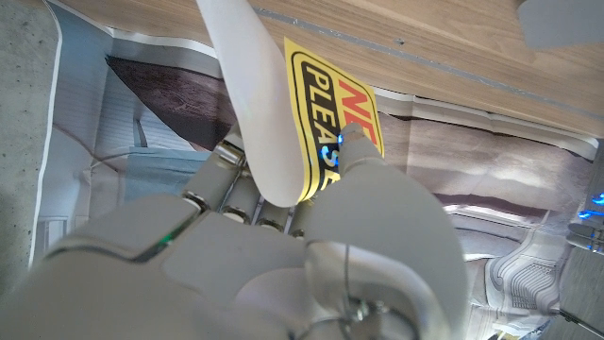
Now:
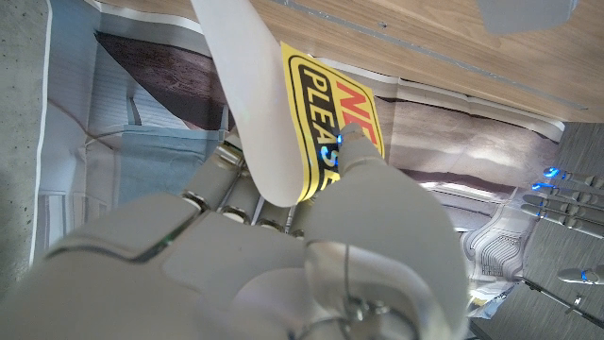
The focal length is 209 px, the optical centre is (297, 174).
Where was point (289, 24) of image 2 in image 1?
[298, 43]
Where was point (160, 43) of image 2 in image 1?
[169, 66]
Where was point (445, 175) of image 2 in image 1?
[468, 197]
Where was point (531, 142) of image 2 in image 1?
[563, 161]
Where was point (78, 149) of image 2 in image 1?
[83, 172]
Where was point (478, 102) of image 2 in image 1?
[501, 119]
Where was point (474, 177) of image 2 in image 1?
[500, 199]
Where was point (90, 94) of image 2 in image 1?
[98, 117]
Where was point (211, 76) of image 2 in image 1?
[219, 96]
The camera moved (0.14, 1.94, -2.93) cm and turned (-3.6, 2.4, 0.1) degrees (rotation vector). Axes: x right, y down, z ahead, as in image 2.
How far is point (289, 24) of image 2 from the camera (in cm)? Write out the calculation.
Match in image 1: (298, 43)
Lens distortion: small, but non-square pixels can throw off triangulation
Depth by eye ≈ 37.0 cm
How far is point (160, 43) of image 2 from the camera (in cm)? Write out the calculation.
Match in image 1: (169, 66)
Lens distortion: small, but non-square pixels can throw off triangulation
Depth by eye ≈ 44.8 cm
